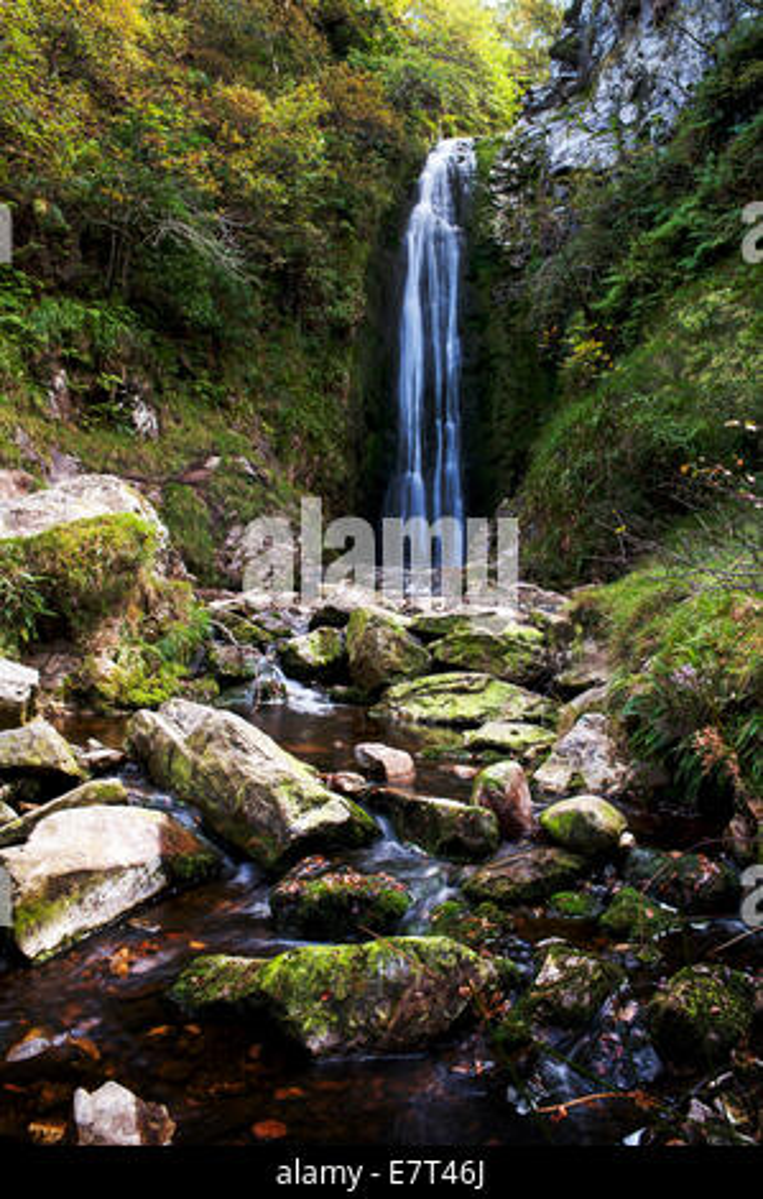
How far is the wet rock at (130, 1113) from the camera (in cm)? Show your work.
Opposite edges: (73, 1121), (174, 1121)
Physical size: about 26.8 cm
Apparent size = 174 - 73 = 101 px
Focal length: about 640 px
Distance from the camera = focal length * physical size / apparent size = 640 * 26.8 / 101 = 169.8 cm
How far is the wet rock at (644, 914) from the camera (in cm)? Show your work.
Opposite edges: (613, 893), (677, 929)
Physical size: about 30.4 cm
Apparent size = sqrt((677 - 613)^2 + (929 - 893)^2) = 73 px
Distance from the camera = focal length * physical size / apparent size = 640 * 30.4 / 73 = 266.5 cm
